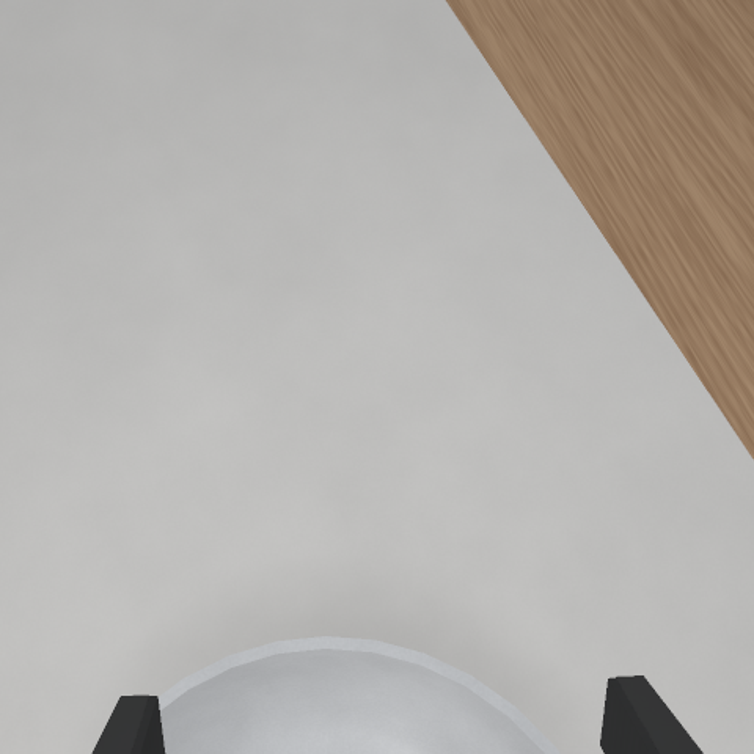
fingers to the point at [583, 627] forward along the gripper's pointing direction (centimetres) = 6.8
gripper advance to level with the point at [183, 603] (centimetres) = 7.8
the point at [316, 646] forward distance from tips along the approach axis (centimetres) = 3.1
the point at [583, 627] left/right of gripper = right
